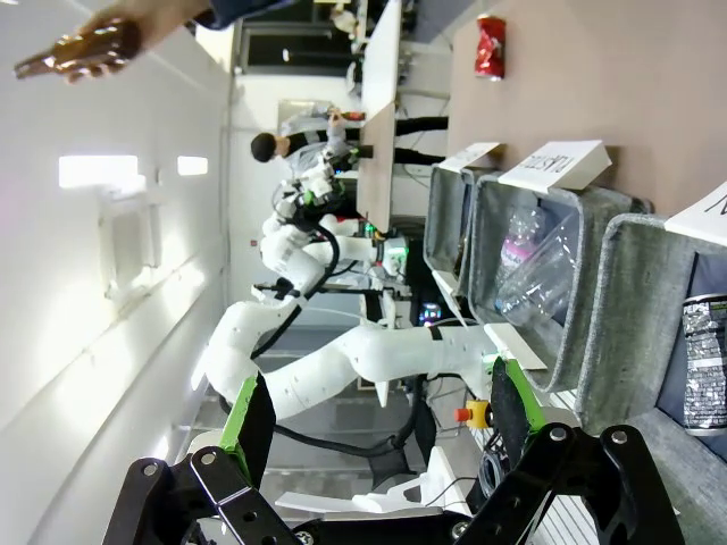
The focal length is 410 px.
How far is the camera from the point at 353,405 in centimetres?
428.4

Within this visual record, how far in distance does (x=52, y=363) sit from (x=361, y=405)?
314.8 cm

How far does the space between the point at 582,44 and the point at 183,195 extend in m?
3.948

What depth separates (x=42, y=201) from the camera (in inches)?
65.44

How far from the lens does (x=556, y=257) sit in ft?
1.789

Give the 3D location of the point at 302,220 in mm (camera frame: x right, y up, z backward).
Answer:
(-165, 159, -1109)

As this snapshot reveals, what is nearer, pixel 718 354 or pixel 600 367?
pixel 718 354

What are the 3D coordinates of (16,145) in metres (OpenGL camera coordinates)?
(-1.654, 0.637, -1.397)

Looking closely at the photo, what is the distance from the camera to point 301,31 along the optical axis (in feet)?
16.612

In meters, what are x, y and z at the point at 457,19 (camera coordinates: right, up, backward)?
(0.837, 2.321, -3.140)

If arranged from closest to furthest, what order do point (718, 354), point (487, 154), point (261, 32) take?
point (718, 354)
point (487, 154)
point (261, 32)

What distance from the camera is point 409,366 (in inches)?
35.27

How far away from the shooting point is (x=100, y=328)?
2263 millimetres

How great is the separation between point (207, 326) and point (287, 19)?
14.115 feet

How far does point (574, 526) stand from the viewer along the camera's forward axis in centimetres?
60.7

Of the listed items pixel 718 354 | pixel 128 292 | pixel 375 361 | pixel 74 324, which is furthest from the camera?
pixel 128 292

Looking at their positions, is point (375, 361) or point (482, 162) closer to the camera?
point (482, 162)

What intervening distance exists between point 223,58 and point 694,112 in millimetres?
5686

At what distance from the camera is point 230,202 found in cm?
537.0

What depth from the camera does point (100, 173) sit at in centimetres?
224.6

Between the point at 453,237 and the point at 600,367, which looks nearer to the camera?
the point at 600,367

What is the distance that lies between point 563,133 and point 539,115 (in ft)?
0.267

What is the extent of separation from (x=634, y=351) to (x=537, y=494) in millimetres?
353
